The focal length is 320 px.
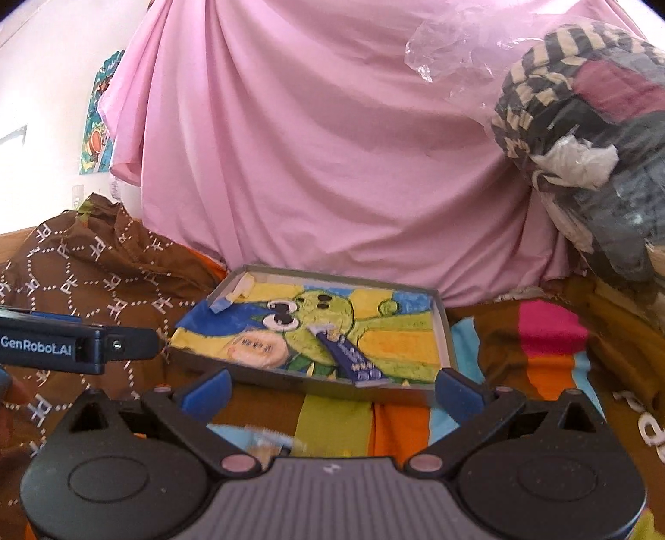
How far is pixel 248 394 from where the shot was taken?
341mm

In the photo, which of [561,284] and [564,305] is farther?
[561,284]

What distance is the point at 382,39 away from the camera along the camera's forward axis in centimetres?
49.1

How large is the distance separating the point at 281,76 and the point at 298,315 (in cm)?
44.1

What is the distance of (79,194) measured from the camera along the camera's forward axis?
696mm

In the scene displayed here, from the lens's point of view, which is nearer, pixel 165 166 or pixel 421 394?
pixel 421 394

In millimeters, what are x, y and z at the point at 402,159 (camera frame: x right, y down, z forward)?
(123, -195, 532)

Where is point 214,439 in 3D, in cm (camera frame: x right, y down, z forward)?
(-2.6, 3.7, 6.0)

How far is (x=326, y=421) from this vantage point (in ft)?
1.016

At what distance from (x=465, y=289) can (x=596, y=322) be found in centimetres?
24.4

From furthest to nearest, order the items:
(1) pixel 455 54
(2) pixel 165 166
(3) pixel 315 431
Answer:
(2) pixel 165 166 > (1) pixel 455 54 > (3) pixel 315 431

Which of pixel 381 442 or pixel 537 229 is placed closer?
pixel 381 442

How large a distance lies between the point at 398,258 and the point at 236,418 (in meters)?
0.359

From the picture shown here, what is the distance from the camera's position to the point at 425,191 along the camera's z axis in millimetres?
515

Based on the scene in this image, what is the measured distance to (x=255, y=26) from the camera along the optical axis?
49.4cm

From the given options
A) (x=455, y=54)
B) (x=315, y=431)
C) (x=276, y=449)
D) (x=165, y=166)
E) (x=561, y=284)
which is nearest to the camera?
(x=276, y=449)

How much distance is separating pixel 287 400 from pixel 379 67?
580 mm

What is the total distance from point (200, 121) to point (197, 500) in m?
0.622

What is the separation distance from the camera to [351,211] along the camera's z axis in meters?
0.535

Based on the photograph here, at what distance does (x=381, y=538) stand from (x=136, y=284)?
0.491 metres

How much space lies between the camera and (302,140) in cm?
53.5

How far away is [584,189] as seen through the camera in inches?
11.54

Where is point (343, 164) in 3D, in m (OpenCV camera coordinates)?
(0.019, -0.184, 0.536)
